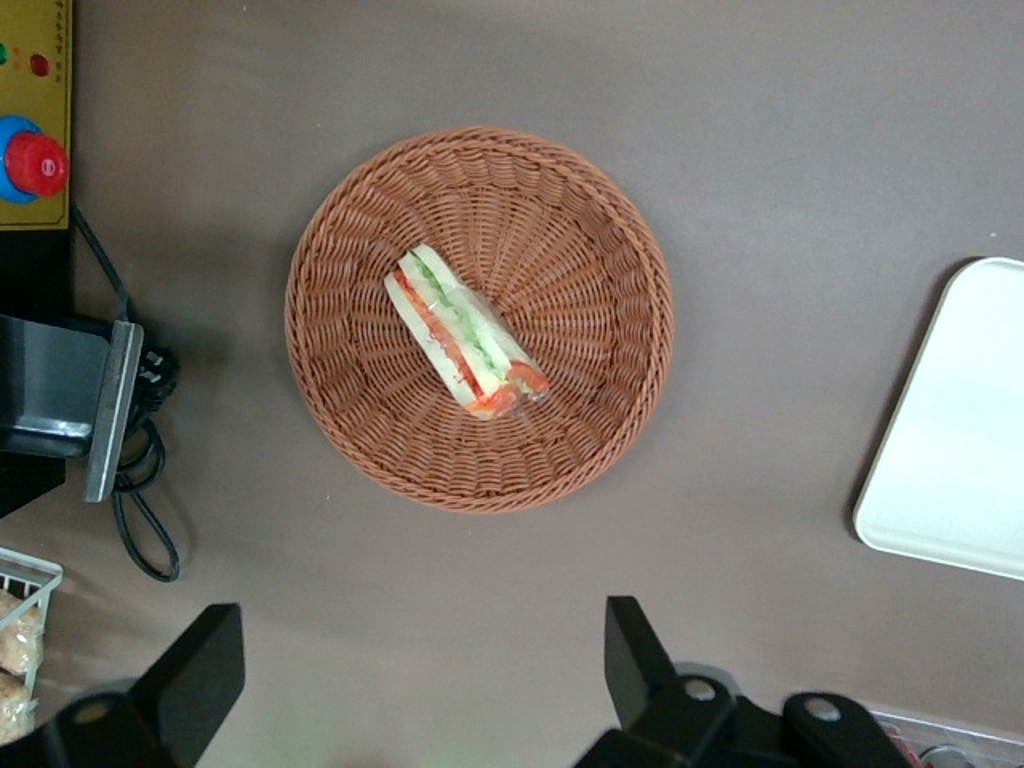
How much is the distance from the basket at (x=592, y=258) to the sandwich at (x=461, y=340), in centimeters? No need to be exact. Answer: 14 cm.
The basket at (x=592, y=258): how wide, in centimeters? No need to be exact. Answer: 29 cm.
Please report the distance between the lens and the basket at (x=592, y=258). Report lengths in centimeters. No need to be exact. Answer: 49 cm.
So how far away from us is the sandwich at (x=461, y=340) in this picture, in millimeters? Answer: 422 mm.
